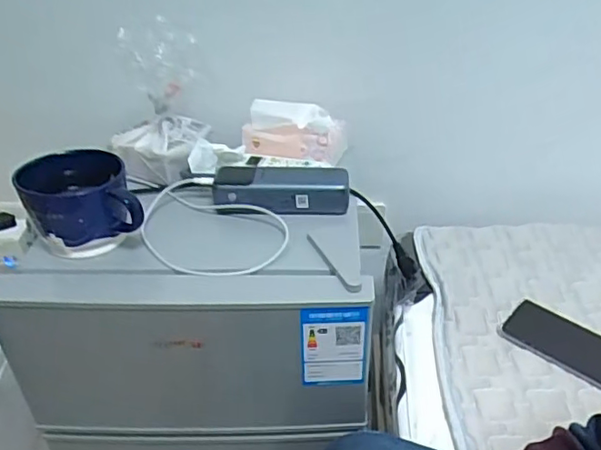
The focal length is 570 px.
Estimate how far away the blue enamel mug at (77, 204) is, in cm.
60.4
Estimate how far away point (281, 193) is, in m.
0.66
